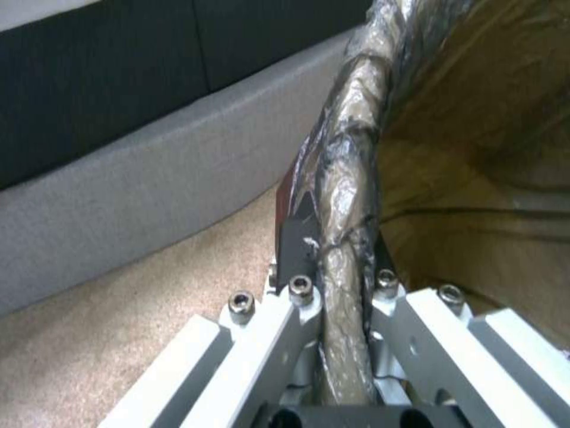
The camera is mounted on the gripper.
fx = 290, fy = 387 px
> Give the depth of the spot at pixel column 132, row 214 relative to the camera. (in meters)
About 0.47m
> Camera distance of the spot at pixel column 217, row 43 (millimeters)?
About 448mm
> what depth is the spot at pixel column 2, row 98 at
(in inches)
About 12in
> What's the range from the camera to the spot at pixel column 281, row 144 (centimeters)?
About 59cm
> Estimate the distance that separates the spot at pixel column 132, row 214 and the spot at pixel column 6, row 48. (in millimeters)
About 219mm
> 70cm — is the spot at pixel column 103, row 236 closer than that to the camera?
Yes
